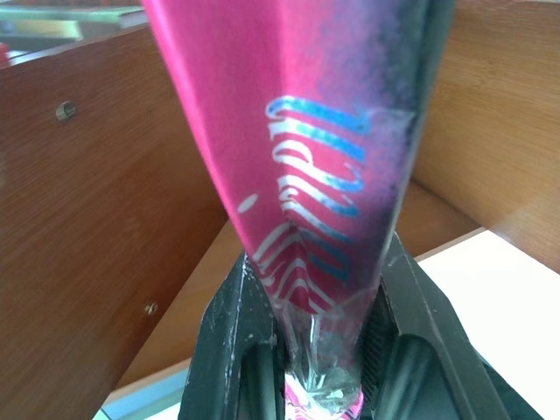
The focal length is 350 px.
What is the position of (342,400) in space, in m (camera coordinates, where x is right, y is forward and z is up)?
(0.013, 0.073, -0.040)

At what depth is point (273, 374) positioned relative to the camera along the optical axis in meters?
0.06

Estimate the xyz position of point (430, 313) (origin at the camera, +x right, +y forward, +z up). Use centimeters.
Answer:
(2.7, 6.3, -1.9)

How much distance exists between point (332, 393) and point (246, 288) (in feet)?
0.10

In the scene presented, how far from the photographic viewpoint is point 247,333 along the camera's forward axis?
62 mm

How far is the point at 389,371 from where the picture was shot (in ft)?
0.21

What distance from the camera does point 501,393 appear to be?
58mm

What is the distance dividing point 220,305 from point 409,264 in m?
0.04

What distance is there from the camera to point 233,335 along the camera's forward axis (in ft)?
0.20

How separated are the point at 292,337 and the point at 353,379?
0.02 meters

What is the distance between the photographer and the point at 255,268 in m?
0.06

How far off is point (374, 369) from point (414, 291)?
0.02 metres

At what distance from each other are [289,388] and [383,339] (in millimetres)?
26

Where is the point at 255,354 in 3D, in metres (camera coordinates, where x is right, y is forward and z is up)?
(-0.005, 0.061, -0.026)

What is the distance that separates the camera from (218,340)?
6.2 centimetres

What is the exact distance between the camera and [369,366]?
0.07 meters

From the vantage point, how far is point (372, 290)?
60 millimetres
